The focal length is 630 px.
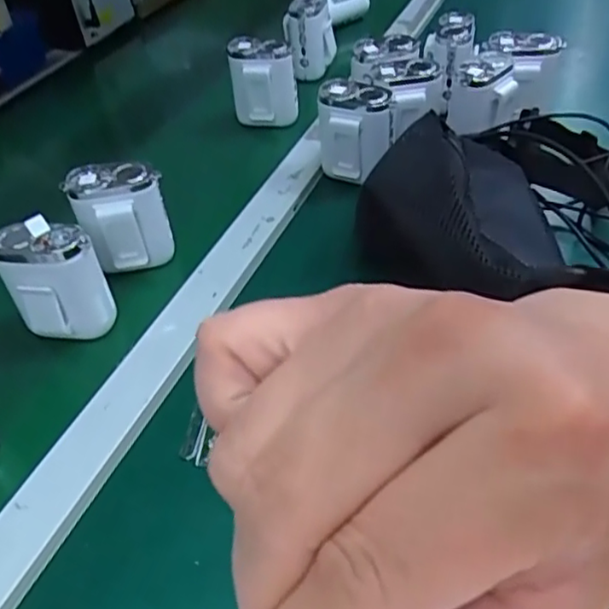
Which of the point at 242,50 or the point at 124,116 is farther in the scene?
the point at 124,116

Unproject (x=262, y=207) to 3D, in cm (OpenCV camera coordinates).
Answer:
(-3.8, -8.8, 57.3)

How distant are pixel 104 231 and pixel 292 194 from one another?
6.97 inches

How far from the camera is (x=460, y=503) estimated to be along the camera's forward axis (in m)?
0.10

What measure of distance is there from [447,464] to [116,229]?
1.406 feet

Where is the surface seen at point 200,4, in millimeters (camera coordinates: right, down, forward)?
(-179, -519, 1092)

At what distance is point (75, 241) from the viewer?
0.43 meters

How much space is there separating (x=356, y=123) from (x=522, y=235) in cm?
19.3

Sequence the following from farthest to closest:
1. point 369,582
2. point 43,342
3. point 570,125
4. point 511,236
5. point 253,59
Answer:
point 253,59 > point 570,125 > point 43,342 > point 511,236 > point 369,582

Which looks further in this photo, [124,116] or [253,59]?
[124,116]

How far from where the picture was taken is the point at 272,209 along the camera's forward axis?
1.854 ft

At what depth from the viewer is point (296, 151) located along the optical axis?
0.66m

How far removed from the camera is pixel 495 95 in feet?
1.86

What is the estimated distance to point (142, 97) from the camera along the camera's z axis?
1.01 m

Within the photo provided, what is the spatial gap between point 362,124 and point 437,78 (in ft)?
0.31

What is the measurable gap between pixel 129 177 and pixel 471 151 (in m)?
0.26

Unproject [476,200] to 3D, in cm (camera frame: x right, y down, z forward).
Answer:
(11.9, -7.2, 43.6)

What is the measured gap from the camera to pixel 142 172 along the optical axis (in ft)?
1.60

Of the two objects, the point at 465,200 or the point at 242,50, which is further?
the point at 242,50

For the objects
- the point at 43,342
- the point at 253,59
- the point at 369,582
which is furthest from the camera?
the point at 253,59

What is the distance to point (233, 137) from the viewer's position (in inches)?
28.26

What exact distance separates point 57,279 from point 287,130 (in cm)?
35.1

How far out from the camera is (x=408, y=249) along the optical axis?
1.404ft
